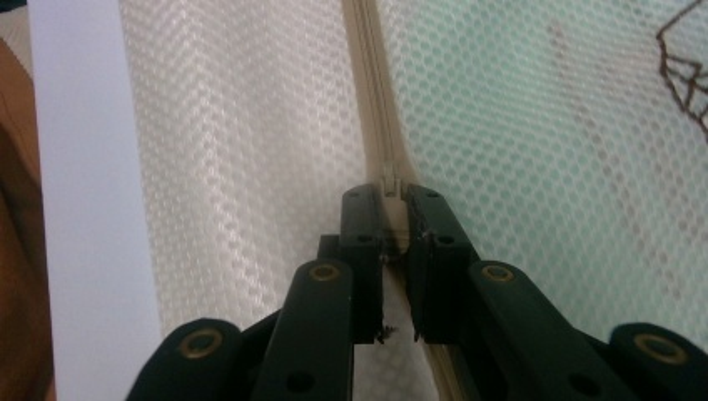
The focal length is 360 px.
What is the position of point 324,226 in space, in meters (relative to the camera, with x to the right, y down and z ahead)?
(-0.008, 0.007, 0.107)

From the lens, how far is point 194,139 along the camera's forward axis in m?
0.12

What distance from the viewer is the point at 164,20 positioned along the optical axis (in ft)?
0.42

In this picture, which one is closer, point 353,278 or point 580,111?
point 353,278

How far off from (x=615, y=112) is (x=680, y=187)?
32 mm

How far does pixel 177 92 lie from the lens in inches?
4.97

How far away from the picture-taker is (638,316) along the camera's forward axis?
0.11 metres

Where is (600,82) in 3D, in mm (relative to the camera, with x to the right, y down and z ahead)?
(88, -42, 128)

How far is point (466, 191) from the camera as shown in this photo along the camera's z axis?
0.400ft

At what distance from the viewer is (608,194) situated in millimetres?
122

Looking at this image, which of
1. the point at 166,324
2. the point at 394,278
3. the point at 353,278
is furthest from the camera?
the point at 166,324

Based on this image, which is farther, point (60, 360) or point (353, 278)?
point (60, 360)

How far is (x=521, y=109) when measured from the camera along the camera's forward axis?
12.8cm

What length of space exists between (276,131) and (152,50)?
0.05 m

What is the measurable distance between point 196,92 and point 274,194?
4.5cm

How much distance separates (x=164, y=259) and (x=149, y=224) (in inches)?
0.52

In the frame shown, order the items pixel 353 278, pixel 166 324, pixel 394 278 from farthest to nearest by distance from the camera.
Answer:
pixel 166 324 > pixel 394 278 > pixel 353 278

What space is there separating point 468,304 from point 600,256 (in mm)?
77

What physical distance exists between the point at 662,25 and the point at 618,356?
0.13m

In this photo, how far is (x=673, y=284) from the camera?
116 mm

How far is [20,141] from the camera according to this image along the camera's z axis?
0.18m

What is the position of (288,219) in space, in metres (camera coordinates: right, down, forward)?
(-0.022, 0.006, 0.121)

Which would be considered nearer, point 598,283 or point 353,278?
point 353,278
